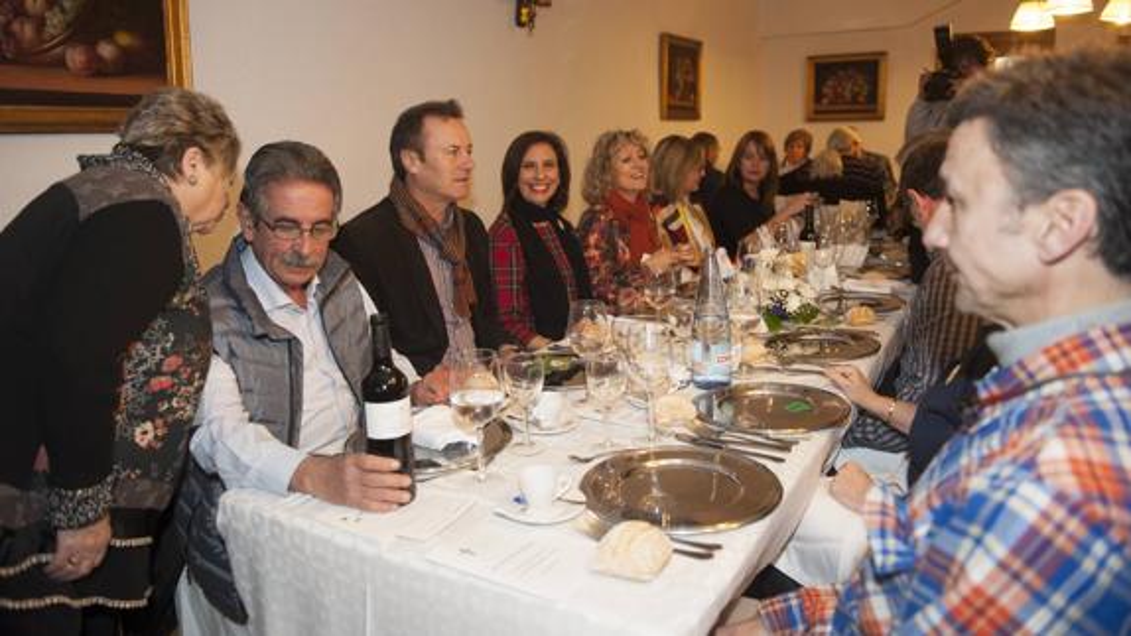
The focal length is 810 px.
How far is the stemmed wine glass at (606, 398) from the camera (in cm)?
172.5
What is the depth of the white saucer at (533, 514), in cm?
138.7
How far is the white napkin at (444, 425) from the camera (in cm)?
171.1
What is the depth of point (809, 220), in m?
5.40
